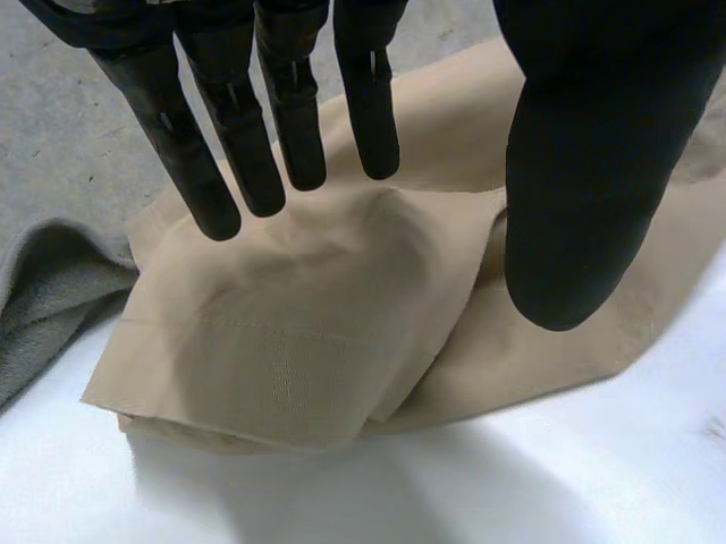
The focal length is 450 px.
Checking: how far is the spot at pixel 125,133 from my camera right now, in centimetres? I'd estimate 61.1 cm.
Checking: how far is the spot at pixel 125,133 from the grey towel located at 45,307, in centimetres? Looks like 37.6 cm.
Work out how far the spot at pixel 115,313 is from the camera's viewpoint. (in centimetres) The camera is 36.9 cm from the spot at pixel 115,313.
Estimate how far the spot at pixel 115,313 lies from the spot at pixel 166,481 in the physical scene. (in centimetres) approx 18.6 cm
